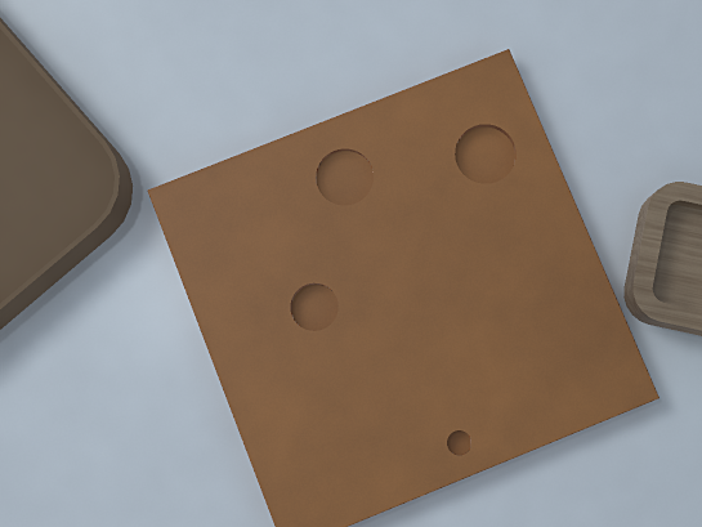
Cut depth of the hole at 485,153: 0.4 cm
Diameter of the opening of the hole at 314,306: 2.3 cm
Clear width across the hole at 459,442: 1.1 cm
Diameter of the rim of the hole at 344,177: 2.8 cm
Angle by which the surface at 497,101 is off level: 0 degrees
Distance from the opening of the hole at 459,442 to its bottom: 0.5 cm
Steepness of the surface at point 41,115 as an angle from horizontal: 0 degrees
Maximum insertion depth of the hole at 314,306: 0.4 cm
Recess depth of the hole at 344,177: 0.3 cm
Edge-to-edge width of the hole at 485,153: 2.9 cm
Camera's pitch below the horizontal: 80 degrees
